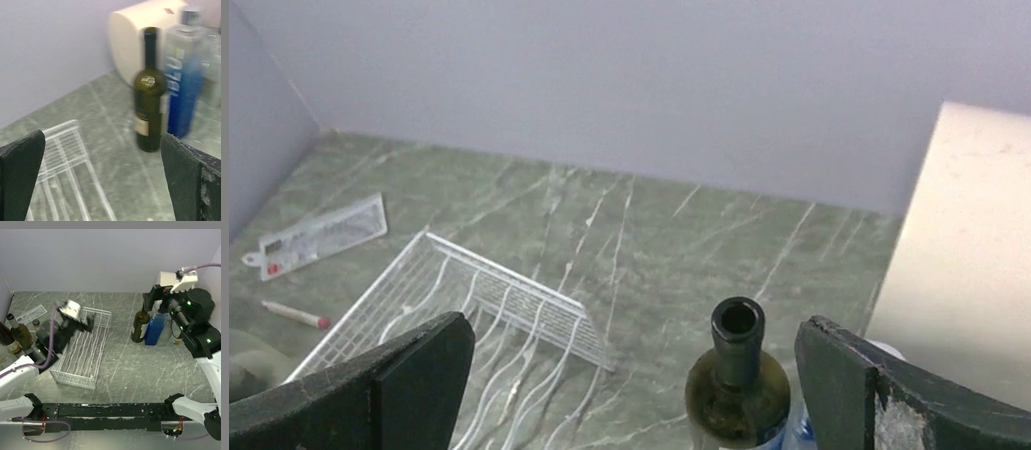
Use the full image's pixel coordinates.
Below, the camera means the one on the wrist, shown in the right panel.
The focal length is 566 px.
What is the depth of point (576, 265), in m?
0.703
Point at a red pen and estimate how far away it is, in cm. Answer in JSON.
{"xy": [295, 315], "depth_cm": 70.3}
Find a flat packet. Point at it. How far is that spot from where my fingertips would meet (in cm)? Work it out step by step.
Where the fingertips would meet: pixel (633, 327), depth ≈ 14.9 cm
Flat packet: pixel (315, 236), depth ≈ 78.0 cm
Forward = object depth - fingertip depth = 78.0 - 14.9 = 63.1 cm
Right of the fingertips ≈ -46.7 cm
Down from the fingertips ≈ -4.7 cm
Distance = √(forward² + right² + down²) = √(63.1² + (-46.7)² + (-4.7)²) = 78.6 cm
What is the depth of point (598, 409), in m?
0.593
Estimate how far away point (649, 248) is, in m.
0.706
